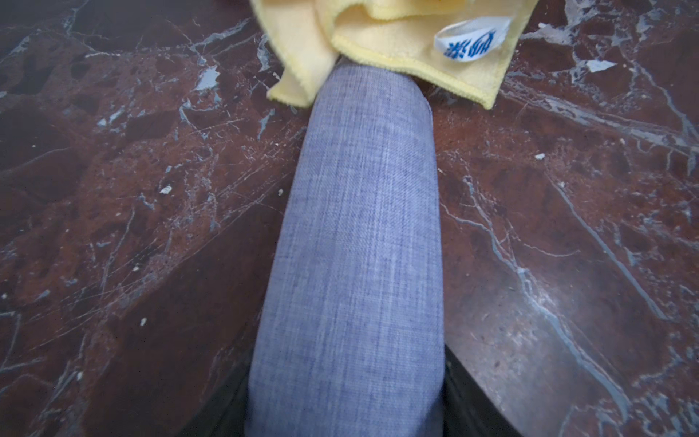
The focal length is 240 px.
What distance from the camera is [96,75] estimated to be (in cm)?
17.4

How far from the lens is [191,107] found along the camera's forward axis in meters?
0.158

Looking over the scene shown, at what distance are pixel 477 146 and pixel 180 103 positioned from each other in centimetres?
18.6

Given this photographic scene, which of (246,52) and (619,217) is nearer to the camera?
(619,217)

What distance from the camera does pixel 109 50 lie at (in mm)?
182

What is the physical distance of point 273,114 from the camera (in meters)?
0.152

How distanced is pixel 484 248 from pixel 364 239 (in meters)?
0.068

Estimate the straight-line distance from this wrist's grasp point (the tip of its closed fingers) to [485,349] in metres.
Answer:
0.058

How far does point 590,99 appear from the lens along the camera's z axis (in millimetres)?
142

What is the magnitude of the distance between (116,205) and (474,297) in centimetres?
19.3

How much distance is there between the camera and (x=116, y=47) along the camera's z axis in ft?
0.600

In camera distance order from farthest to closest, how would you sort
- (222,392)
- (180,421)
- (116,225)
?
(116,225) > (180,421) > (222,392)

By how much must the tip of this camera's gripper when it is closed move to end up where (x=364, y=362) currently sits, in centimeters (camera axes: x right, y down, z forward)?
(0.4, -1.2, -2.6)

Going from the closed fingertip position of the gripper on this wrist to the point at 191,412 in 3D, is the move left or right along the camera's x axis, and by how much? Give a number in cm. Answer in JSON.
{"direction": "left", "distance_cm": 6.5}

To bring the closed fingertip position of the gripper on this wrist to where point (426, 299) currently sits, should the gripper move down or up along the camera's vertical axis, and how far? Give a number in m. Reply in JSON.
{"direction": "up", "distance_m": 0.024}

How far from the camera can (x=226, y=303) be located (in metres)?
0.115

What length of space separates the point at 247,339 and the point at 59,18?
293 mm

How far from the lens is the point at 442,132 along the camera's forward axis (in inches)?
5.53

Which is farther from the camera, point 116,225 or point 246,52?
point 246,52

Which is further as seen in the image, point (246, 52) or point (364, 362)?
point (246, 52)

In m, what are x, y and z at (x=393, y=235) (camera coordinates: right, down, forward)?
(0.016, 0.006, 0.087)

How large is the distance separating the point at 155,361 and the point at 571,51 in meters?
0.282

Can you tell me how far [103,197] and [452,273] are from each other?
0.630 ft

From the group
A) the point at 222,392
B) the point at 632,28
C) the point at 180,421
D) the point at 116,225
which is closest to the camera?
the point at 222,392

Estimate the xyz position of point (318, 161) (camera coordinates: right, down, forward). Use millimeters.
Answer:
(-13, -21, 100)

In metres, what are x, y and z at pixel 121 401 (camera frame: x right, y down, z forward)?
(-0.097, 0.073, 0.104)

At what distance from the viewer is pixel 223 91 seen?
0.530 ft
